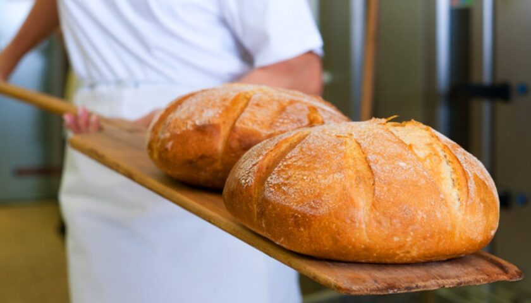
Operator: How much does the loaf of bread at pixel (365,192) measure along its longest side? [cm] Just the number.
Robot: 29.0
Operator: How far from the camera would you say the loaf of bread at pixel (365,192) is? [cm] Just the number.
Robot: 99.5
